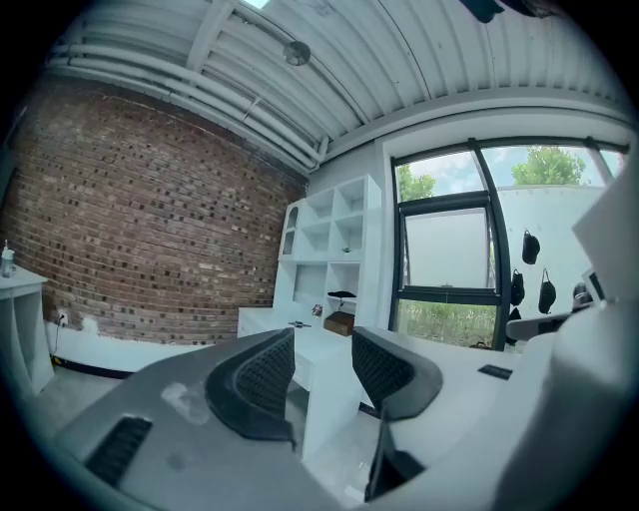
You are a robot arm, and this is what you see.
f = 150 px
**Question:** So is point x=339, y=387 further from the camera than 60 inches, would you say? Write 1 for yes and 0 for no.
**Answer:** 0

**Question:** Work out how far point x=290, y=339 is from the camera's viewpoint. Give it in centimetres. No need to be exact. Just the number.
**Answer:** 9

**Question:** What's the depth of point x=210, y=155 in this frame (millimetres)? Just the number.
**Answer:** 1077

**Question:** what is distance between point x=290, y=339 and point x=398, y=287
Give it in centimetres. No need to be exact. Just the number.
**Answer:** 136

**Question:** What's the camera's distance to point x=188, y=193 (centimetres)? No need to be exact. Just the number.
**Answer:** 98

